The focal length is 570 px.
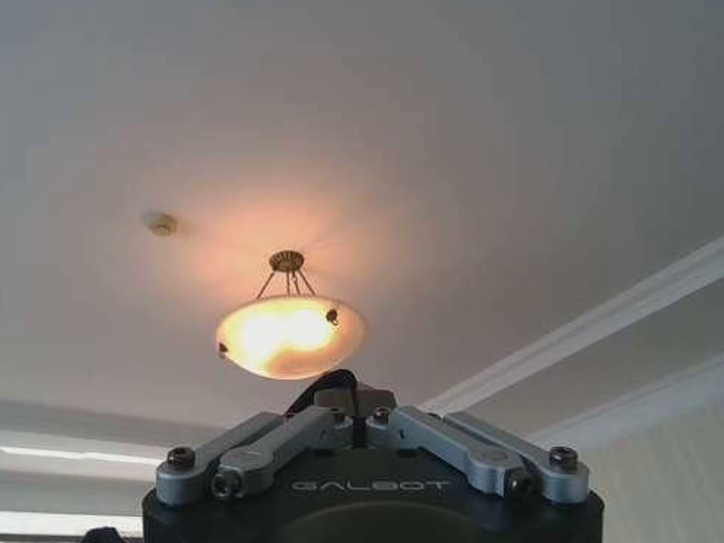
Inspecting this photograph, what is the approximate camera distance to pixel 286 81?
1.632 metres

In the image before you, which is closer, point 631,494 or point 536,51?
point 536,51

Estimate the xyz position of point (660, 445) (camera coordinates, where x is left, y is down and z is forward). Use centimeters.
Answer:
(-183.5, 107.7, 363.6)

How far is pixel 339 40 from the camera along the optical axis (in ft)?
5.074

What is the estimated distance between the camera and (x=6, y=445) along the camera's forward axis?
3065 millimetres

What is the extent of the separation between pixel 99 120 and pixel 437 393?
8.999 ft

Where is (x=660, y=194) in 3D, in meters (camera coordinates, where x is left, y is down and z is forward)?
(-1.166, -0.301, 2.307)

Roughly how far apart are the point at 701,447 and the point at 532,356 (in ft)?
3.793

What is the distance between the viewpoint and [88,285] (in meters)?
2.264

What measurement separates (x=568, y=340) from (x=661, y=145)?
136.4cm

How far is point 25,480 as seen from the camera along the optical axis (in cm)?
340.1

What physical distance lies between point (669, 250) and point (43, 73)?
2568 mm

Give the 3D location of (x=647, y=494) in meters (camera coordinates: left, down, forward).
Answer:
(-1.752, 1.372, 3.627)

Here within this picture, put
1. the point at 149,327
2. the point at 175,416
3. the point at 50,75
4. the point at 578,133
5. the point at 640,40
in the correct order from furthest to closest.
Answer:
the point at 175,416, the point at 149,327, the point at 578,133, the point at 640,40, the point at 50,75

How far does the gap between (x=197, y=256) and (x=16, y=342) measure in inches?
41.55

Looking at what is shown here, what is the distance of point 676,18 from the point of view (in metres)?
1.651

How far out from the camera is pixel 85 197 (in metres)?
1.878

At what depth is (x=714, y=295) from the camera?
9.163 ft

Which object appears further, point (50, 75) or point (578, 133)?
point (578, 133)

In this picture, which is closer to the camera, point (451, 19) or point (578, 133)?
point (451, 19)

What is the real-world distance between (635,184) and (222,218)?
1.563 metres

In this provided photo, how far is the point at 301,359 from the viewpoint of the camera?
2063mm

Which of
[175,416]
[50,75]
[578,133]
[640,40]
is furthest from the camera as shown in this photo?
[175,416]
